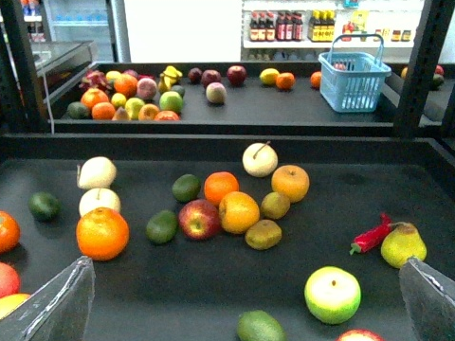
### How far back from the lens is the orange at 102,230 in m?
~0.665 meters

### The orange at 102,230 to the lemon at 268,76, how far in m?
~1.224 meters

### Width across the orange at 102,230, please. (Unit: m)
~0.095 meters

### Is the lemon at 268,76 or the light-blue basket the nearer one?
The light-blue basket

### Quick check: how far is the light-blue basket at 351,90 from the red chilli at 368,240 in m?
~0.811 meters

